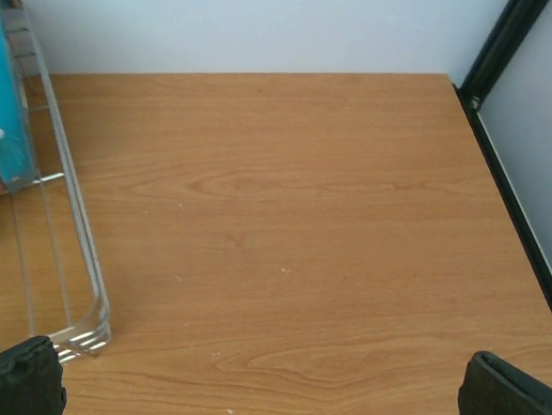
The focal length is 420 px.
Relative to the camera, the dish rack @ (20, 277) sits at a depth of 15.5in.
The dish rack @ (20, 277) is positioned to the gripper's left.
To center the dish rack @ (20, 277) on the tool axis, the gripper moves 9.1in to the left and 6.2in down.
